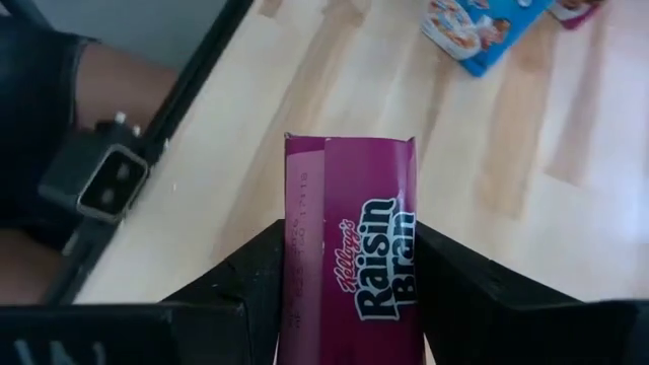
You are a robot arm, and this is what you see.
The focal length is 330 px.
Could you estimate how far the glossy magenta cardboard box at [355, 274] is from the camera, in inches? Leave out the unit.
3.3
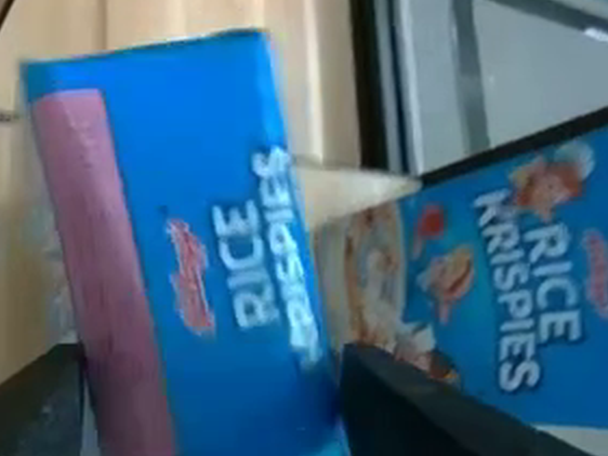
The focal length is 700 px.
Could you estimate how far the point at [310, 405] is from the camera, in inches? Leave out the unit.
4.1
